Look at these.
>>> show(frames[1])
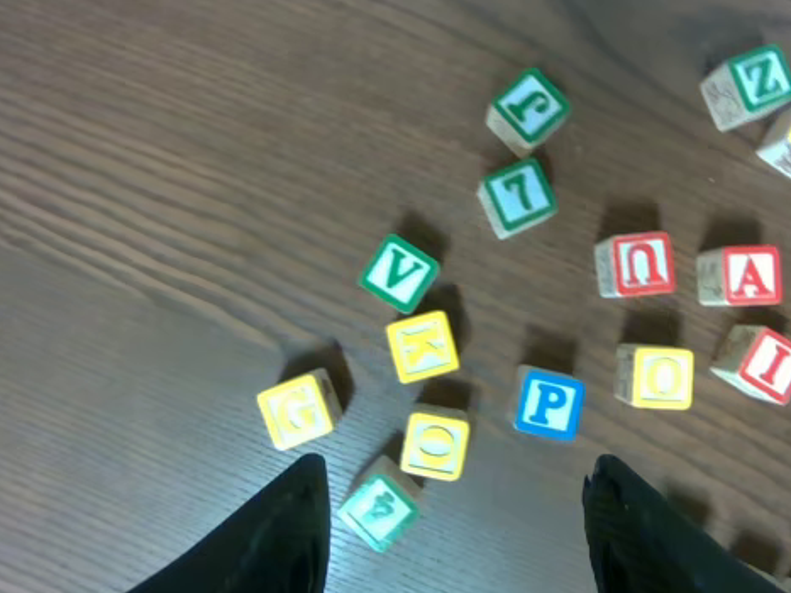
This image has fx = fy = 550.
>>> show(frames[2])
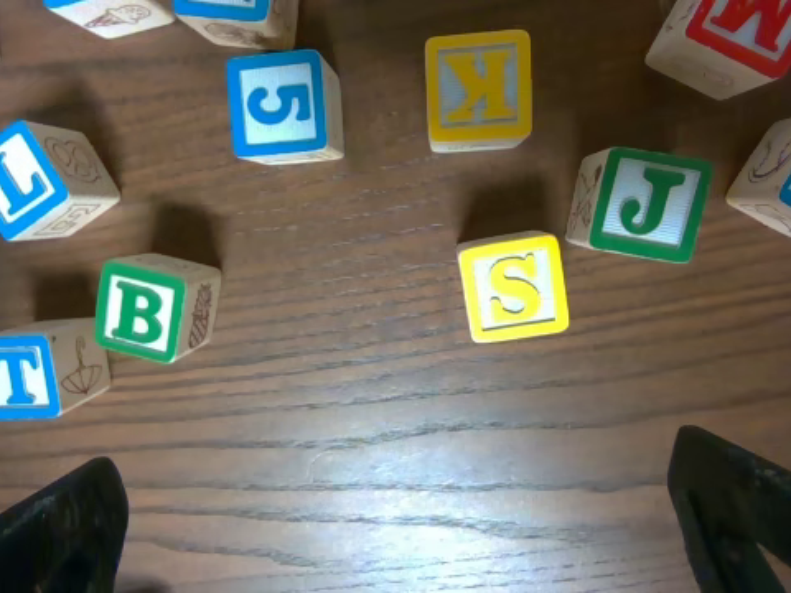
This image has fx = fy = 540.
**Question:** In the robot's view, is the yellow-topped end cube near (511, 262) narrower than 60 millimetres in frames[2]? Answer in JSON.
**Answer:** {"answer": true}

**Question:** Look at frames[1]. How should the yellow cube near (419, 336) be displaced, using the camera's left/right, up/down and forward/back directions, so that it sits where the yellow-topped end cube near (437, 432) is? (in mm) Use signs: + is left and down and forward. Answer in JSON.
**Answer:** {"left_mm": -9, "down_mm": 47, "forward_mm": -1}

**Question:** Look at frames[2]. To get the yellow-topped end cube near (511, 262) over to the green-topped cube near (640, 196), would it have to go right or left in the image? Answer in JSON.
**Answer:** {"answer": "right"}

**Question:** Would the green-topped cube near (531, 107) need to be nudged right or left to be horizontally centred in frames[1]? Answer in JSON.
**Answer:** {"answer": "left"}

